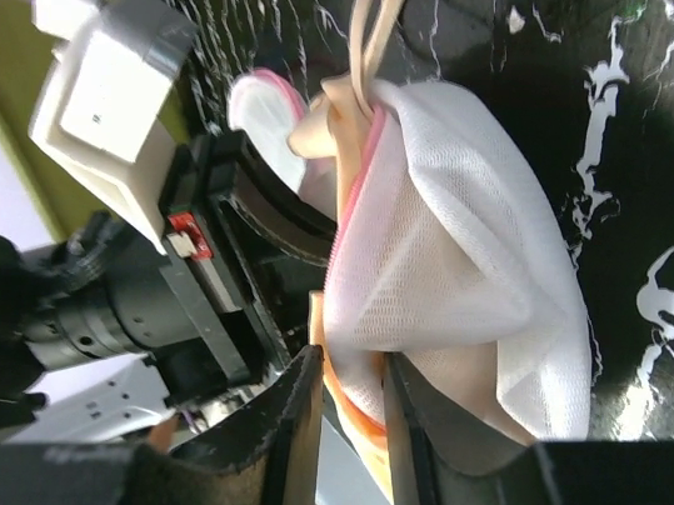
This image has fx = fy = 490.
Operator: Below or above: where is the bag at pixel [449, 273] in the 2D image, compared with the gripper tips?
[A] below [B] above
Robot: [B] above
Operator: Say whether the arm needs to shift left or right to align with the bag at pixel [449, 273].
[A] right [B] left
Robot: [A] right
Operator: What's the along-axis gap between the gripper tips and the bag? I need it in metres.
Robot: 0.011m
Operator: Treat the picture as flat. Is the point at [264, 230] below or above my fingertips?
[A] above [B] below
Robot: [A] above
